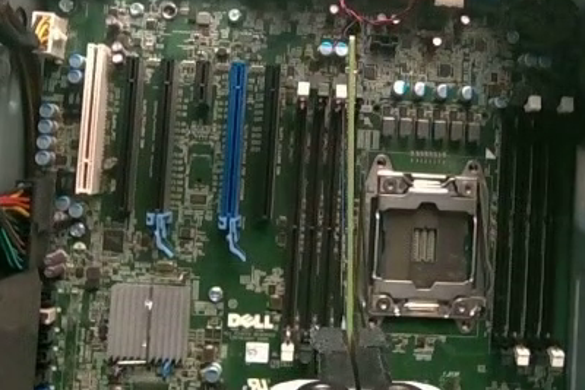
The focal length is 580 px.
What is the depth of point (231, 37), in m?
0.345
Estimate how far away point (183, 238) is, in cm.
33.6
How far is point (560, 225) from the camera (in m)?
0.348
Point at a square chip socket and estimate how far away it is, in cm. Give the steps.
Pixel: (424, 224)
Edge pixels: (426, 174), (426, 317)
Size in pixels = 317 - 174 = 143 px
Physical size ≈ 8.4 cm
Distance = focal length × physical size / size in pixels = 580 × 8.4 / 143 = 34.1 cm
